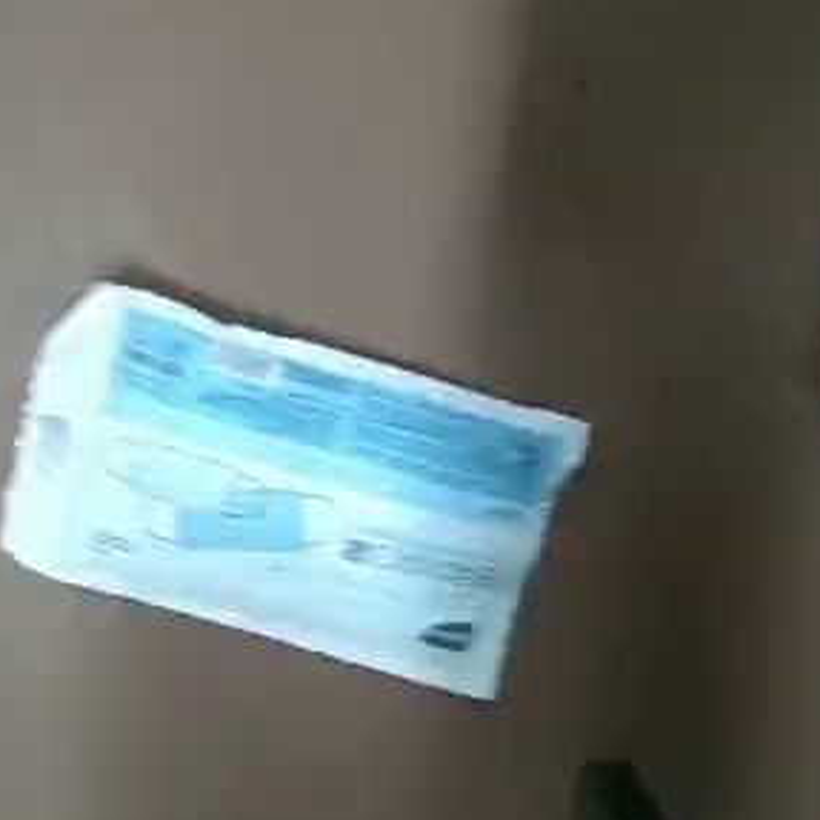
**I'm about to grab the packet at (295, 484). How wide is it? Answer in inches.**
5.6 in

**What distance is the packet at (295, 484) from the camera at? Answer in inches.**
19.7 in

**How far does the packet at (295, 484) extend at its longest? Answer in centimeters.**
24.7 cm

